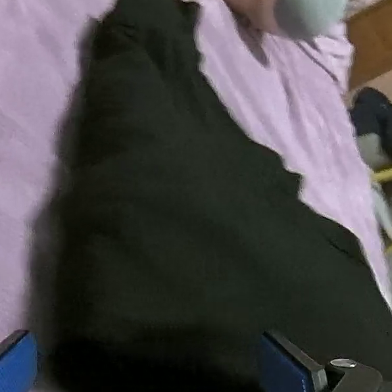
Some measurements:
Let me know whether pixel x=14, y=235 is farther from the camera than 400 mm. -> No
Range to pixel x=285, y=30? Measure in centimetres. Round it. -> 60
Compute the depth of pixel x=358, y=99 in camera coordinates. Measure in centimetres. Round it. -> 251
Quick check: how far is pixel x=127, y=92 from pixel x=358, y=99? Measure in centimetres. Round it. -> 247
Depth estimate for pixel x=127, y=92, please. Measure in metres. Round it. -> 0.26
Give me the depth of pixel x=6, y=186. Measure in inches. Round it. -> 8
